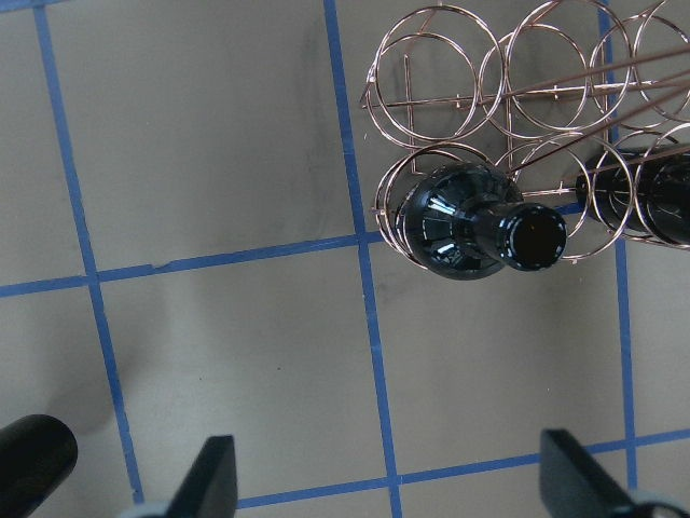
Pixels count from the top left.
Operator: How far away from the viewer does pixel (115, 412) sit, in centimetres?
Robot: 46.4
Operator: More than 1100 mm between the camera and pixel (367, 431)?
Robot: No.
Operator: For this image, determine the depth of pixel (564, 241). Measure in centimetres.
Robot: 20.0
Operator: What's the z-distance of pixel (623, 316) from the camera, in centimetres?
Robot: 47.0
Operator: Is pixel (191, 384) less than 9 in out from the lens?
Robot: No.
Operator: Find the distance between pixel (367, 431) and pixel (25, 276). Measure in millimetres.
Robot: 342
